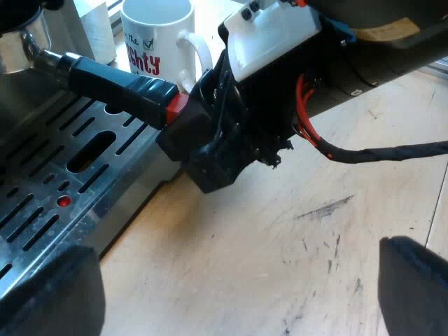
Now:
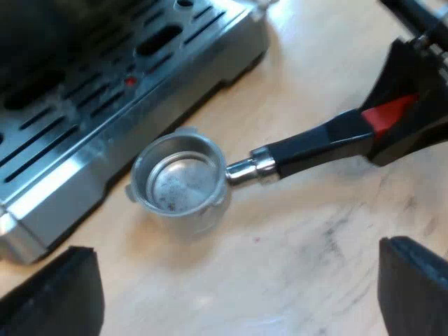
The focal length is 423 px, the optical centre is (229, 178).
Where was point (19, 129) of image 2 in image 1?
out of view
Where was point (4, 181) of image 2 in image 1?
out of view
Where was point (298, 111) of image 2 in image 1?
[240, 201]
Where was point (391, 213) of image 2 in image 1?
[343, 299]
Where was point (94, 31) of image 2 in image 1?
[20, 149]
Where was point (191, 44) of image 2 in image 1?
[125, 153]
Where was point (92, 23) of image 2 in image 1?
[18, 140]
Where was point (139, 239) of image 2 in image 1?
out of view
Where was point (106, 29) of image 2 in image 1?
[33, 145]
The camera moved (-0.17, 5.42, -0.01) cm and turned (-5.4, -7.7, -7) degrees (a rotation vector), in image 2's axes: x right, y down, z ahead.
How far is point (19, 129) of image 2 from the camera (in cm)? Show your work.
Match in image 1: out of view, so can't triangulate
Depth: about 32.6 cm
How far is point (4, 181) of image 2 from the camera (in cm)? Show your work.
Match in image 1: out of view, so can't triangulate
Depth: about 29.9 cm
